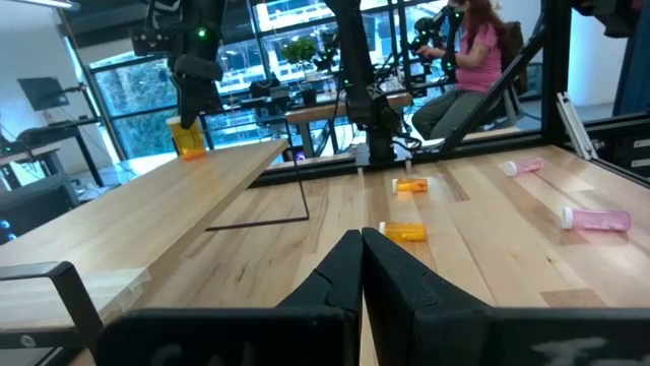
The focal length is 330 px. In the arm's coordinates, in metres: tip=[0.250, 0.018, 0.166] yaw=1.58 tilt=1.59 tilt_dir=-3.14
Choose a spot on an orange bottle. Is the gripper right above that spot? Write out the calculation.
Orange bottle: at (187, 139)
Where the gripper would land: below the picture
Offset right in the picture ≈ -0.224 m
Offset up in the picture ≈ 0.389 m
Picture right, in the arm's axes = (cos(yaw), sin(yaw)) = (cos(1.58), sin(1.58)) = (-0.009, 1.000)
Picture up, in the arm's axes = (-sin(yaw), cos(yaw)) = (-1.000, -0.009)
Move = offset right × picture right + offset up × picture up = -0.224 × (-0.009, 1.000) + 0.389 × (-1.000, -0.009) = (-0.387, -0.228) m
New position = tip + move = (0.250, 0.018) + (-0.387, -0.228) = (-0.137, -0.210) m
Distance to move = √((-0.387)² + (-0.228)²) = 0.449 m
Lined up (within 0.02 m)? 0.449 ≥ 0.02, so no
